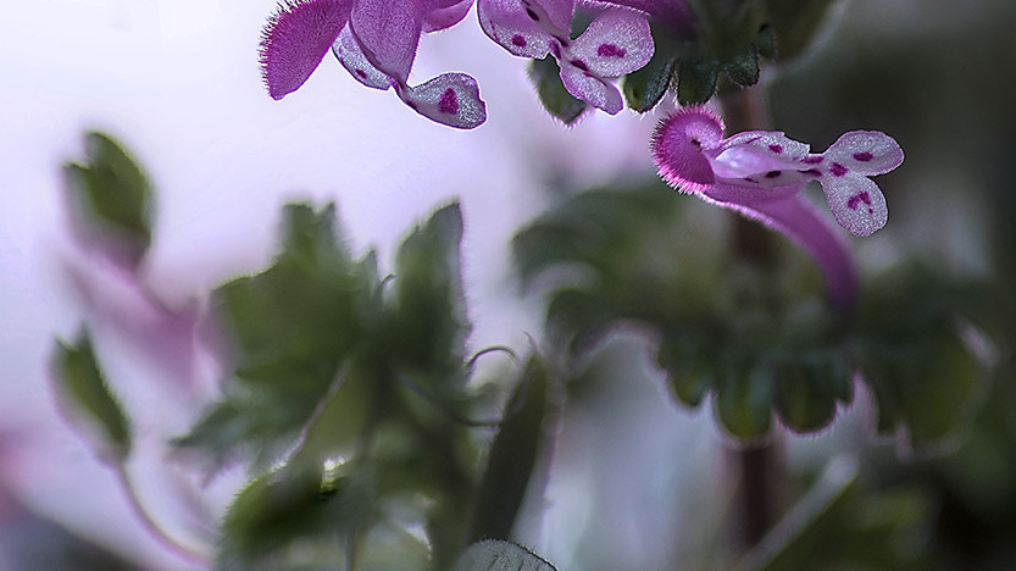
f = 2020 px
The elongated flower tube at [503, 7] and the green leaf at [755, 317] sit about 24mm from each other.
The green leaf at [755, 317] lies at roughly 93mm from the camera.
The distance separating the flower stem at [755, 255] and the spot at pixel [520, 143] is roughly 28mm.
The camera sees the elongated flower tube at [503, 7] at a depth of 78mm.
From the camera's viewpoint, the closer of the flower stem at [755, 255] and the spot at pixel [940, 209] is the flower stem at [755, 255].
